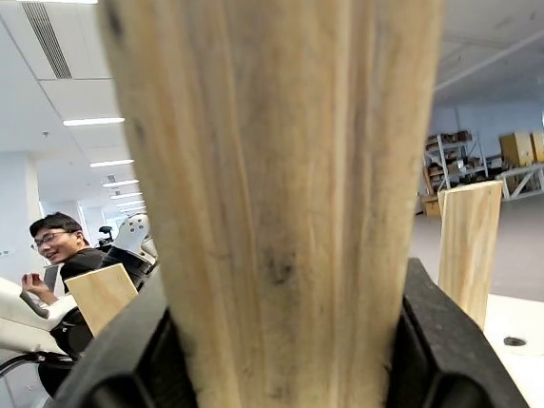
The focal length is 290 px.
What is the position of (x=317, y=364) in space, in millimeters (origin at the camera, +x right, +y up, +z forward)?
(10, -35, 60)

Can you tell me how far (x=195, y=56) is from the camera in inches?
1.81

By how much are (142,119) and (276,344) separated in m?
0.050

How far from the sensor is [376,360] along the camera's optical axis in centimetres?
6.0

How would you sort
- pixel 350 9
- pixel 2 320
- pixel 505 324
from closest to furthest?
pixel 350 9 → pixel 2 320 → pixel 505 324

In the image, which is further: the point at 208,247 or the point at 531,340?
the point at 531,340

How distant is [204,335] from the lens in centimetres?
5.9

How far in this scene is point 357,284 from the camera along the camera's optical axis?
5.6cm

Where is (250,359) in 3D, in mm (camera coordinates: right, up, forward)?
(-5, -33, 60)

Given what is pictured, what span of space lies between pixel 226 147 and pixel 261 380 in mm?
50

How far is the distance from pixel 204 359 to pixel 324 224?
39 mm

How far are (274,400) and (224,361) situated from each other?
16 millimetres

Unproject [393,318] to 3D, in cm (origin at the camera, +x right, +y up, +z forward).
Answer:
(2.5, -2.4, 5.8)

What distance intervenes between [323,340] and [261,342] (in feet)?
0.043

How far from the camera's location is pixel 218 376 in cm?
6.2

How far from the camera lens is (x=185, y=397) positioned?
0.062 meters

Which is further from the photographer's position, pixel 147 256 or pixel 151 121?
pixel 147 256

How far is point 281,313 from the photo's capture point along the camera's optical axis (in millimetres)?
57

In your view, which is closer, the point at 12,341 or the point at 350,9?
the point at 350,9

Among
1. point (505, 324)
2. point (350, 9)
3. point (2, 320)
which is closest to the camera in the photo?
point (350, 9)

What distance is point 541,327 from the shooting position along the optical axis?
380mm

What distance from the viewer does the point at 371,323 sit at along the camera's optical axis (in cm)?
5.8
